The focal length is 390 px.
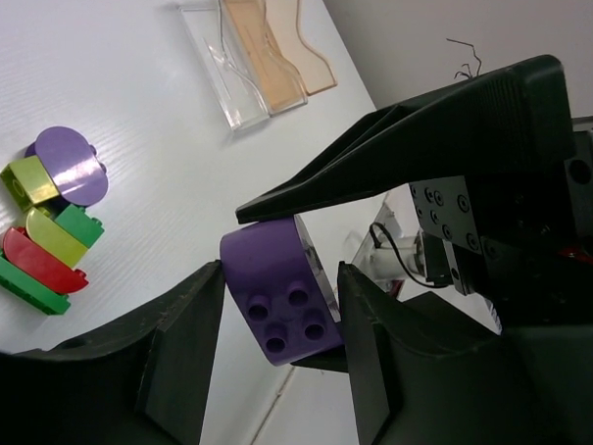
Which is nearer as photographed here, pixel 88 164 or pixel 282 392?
pixel 88 164

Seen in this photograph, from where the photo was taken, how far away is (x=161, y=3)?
0.41 metres

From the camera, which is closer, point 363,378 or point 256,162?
point 363,378

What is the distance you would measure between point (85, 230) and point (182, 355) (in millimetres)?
232

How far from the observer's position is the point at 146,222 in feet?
1.17

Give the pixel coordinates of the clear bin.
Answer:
(222, 56)

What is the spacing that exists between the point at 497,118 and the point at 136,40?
0.39m

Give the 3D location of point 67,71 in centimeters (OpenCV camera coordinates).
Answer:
(-19.8, -13.1, 32.8)

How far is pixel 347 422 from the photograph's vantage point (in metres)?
0.51

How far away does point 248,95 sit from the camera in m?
0.49

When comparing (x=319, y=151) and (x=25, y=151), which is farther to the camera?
(x=319, y=151)

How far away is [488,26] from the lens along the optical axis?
2.056 ft

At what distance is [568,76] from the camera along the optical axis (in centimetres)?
62.2

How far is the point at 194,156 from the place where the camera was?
1.346 feet

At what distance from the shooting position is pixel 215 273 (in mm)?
137

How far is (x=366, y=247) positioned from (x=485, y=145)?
0.53 meters

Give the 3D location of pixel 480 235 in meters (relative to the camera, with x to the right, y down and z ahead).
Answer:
(0.067, 0.005, 0.138)

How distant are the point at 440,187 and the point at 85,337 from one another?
0.425ft

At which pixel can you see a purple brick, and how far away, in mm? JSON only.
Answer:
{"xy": [273, 296], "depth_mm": 143}
